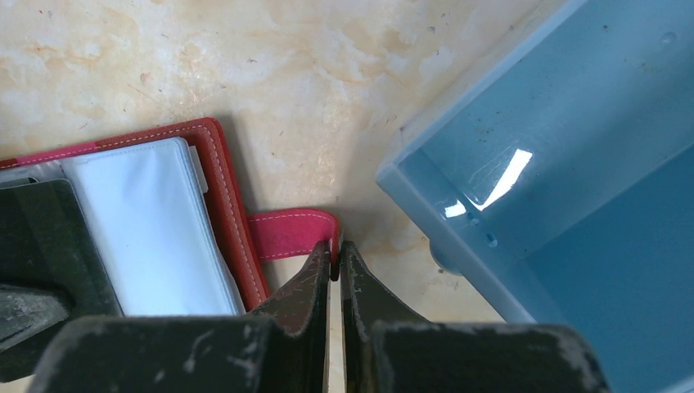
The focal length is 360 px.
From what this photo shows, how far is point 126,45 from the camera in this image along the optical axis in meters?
0.14

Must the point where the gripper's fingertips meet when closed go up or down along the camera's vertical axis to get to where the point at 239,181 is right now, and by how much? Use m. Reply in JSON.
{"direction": "up", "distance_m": 0.028}

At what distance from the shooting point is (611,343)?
0.09m

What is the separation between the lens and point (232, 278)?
0.492 ft

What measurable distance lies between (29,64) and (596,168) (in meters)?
0.23

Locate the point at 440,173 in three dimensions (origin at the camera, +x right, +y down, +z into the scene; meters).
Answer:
(0.035, -0.010, 0.133)

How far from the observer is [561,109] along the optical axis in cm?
12.1

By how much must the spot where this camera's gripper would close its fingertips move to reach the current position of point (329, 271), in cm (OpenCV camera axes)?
(-0.1, 0.1, -4.2)

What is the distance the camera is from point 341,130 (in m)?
0.14

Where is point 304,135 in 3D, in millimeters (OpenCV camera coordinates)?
(-17, -25, 139)

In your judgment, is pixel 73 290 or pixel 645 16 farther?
pixel 73 290

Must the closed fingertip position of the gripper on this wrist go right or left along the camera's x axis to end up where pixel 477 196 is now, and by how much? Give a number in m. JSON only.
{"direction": "right", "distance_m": 0.054}

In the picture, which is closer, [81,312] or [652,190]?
[652,190]

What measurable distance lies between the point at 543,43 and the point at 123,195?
16.6 centimetres

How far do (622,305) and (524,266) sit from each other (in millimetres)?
41

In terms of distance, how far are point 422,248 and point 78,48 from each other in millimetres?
160

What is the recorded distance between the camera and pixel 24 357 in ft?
0.51

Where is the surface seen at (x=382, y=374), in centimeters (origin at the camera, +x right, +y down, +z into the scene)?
(0.3, 1.6, 3.2)

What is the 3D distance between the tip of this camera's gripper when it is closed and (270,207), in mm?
33

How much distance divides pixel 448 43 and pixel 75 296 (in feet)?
0.62

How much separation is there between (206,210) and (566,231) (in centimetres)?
13.9

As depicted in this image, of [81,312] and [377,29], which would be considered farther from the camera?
[81,312]

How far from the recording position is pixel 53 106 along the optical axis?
0.15 meters

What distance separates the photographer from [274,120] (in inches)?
5.45

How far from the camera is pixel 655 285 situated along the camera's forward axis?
0.300ft
